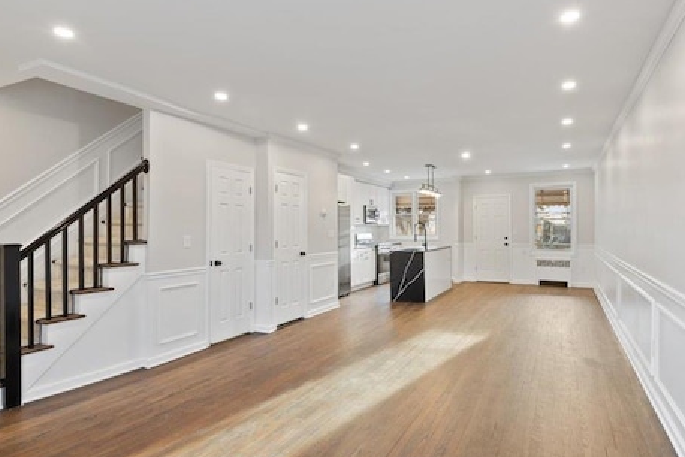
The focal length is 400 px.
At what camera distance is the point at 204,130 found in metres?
4.73

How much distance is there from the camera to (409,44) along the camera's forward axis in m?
2.83

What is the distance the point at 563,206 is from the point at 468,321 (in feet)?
15.8

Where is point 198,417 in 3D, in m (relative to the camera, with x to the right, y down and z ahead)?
(-0.99, 1.33, 2.84)

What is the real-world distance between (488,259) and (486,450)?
302 inches

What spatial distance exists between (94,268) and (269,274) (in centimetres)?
201

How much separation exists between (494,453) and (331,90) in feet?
10.4

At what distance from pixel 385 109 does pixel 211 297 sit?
288 centimetres

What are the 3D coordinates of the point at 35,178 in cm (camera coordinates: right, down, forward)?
(-313, -50, 442)

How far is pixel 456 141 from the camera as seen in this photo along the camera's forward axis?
18.9 ft

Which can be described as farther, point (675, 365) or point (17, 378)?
point (17, 378)

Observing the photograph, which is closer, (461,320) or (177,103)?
(177,103)

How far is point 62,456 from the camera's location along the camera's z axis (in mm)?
2412

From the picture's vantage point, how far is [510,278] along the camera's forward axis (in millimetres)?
9061

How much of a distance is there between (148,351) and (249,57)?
289 cm

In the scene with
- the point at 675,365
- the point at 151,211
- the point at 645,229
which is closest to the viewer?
the point at 675,365

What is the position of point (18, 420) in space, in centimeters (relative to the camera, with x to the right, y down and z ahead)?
(-221, 133, 290)

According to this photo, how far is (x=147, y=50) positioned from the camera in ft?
10.1

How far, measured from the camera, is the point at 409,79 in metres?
3.48

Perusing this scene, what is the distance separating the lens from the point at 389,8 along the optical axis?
94.6 inches

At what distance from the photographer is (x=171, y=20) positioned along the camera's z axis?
8.71 feet

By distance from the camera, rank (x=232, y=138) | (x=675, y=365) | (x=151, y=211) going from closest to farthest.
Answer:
(x=675, y=365) < (x=151, y=211) < (x=232, y=138)
